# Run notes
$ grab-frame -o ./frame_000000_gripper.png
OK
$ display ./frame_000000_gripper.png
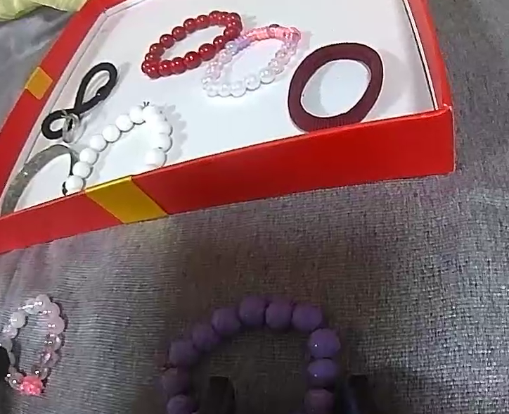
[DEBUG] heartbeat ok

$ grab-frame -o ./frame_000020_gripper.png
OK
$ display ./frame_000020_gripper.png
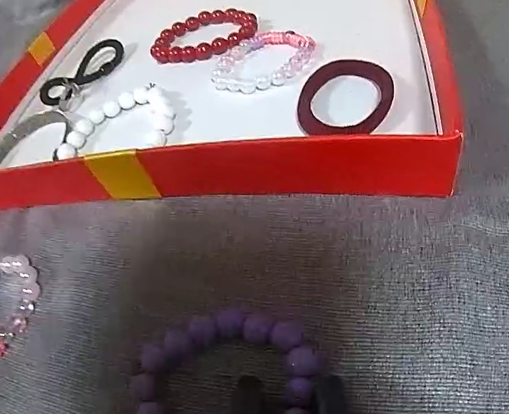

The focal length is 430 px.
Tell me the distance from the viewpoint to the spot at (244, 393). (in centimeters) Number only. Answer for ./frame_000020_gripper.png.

10.2

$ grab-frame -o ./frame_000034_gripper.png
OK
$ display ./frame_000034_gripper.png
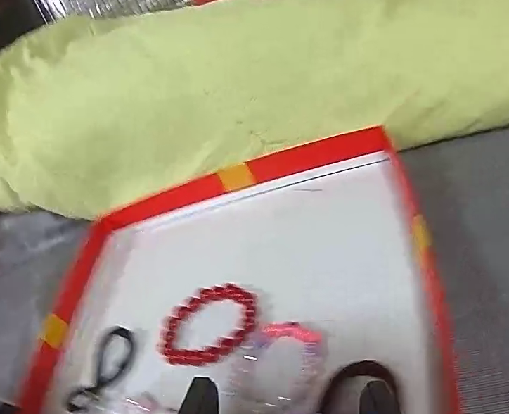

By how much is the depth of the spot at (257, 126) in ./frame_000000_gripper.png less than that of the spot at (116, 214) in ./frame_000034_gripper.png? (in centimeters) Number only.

19.7

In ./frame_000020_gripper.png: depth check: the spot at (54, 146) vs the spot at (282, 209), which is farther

spot at (54, 146)

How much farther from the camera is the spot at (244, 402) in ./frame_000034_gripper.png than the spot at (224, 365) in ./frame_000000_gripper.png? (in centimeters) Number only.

6.8

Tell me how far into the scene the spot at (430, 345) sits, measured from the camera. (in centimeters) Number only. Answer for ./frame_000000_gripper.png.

11.5

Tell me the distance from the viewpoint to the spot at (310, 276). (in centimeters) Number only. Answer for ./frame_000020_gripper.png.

14.4

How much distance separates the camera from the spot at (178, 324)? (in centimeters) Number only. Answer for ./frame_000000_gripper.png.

15.2

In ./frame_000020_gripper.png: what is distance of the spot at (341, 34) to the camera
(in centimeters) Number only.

23.7

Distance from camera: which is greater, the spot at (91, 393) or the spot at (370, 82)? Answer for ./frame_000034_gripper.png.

spot at (370, 82)

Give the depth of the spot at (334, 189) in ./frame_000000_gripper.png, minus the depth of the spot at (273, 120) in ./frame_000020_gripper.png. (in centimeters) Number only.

-3.4

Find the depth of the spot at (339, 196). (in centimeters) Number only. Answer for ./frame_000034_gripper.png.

30.8

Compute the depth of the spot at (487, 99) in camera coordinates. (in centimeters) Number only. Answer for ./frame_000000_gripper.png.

16.2

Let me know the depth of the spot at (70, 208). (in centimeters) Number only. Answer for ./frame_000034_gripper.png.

43.8

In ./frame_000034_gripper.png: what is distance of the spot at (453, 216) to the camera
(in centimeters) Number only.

25.6

